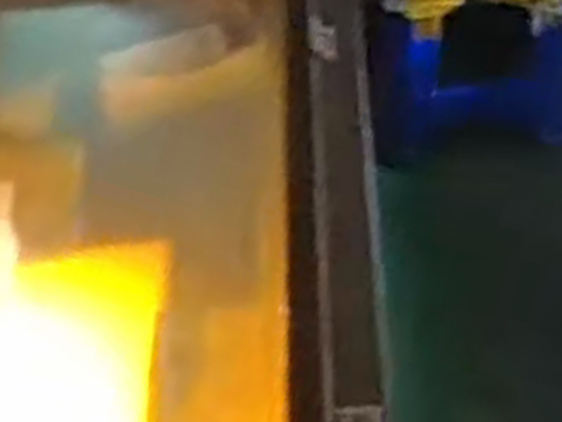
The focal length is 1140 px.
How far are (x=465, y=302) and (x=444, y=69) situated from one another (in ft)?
1.355

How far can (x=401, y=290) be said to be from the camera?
2.003 meters

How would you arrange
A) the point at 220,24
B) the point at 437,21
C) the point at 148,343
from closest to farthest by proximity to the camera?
the point at 148,343 → the point at 220,24 → the point at 437,21

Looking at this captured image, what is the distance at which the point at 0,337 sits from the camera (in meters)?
1.062

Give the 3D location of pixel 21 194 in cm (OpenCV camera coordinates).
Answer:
(-25.4, -1.6, 112.0)

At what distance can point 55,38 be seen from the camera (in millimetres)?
1247

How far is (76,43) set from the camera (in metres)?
1.251

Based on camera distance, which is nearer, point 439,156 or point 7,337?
point 7,337

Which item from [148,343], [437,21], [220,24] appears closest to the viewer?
[148,343]

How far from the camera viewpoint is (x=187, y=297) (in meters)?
1.075

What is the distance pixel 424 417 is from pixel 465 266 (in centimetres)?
27.8

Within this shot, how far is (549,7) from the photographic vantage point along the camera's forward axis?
1.941m

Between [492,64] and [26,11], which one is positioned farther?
[492,64]

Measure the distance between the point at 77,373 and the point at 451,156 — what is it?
3.592 ft

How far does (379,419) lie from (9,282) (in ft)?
1.366

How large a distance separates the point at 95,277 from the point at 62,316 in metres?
0.049

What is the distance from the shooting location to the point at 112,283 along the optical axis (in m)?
1.089

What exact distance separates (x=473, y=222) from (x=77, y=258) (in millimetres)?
1084

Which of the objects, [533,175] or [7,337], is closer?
[7,337]

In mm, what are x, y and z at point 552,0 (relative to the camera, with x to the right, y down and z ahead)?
(467, -361, 1931)

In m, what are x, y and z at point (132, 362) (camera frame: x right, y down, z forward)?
(-0.134, 0.137, 1.045)

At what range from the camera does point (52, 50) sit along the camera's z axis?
1.259 metres

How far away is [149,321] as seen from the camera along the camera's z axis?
1.074 metres
